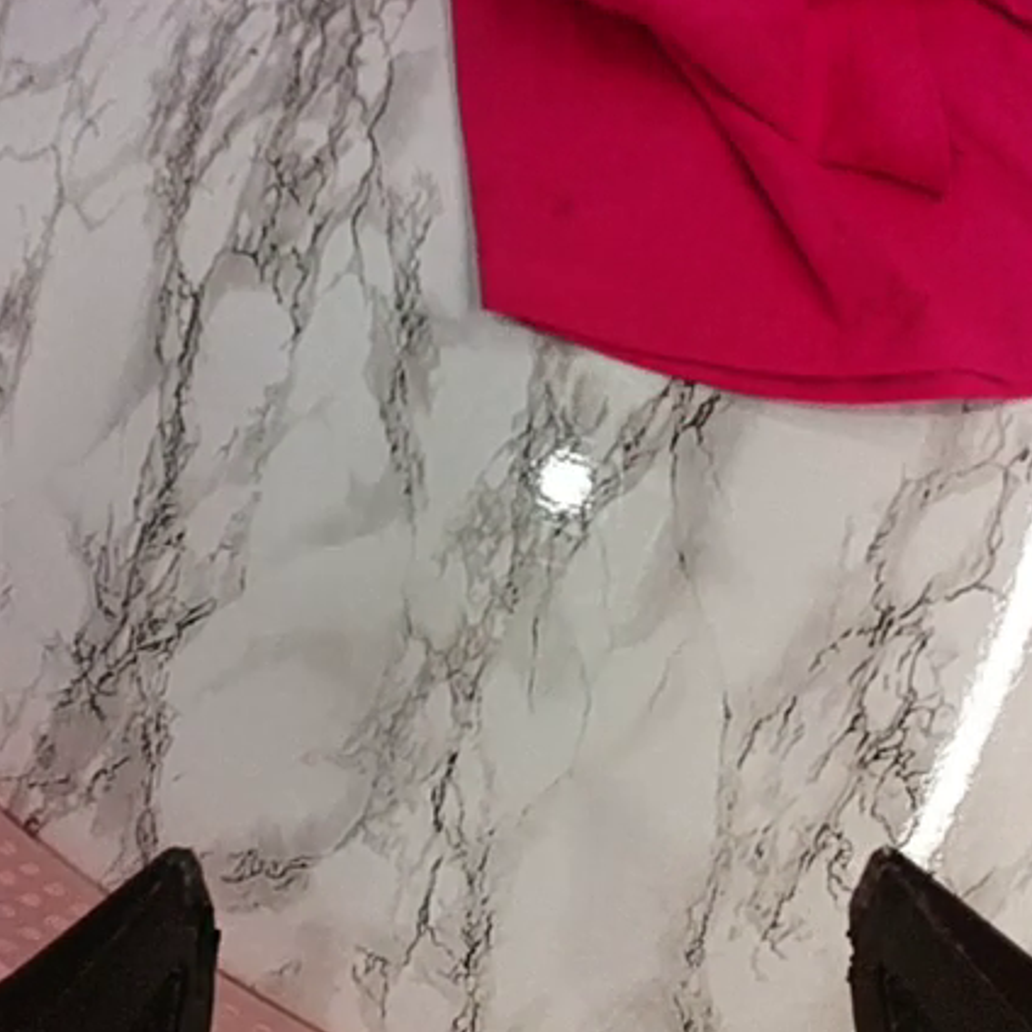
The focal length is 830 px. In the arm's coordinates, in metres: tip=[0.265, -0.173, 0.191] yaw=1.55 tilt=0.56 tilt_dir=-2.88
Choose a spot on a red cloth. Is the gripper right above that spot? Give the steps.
Red cloth: pixel (797, 152)
Going straight down, the gripper lands at: (623, 692)
Offset right in the image ~ 0.065 m
Offset up in the image ~ 0.184 m
Image right, in the arm's axes = (cos(yaw), sin(yaw)) = (cos(1.55), sin(1.55)) = (0.021, 1.000)
Image up, in the arm's axes = (-sin(yaw), cos(yaw)) = (-1.000, 0.021)
Move = offset right * image right + offset up * image up = 0.065 * (0.021, 1.000) + 0.184 * (-1.000, 0.021) = (-0.183, 0.069) m
New position = tip + move = (0.265, -0.173) + (-0.183, 0.069) = (0.082, -0.104) m
Distance to move = sqrt((-0.183)**2 + 0.069**2) = 0.196 m
Lined up (within 0.02 m)? 0.196 >= 0.02, so no
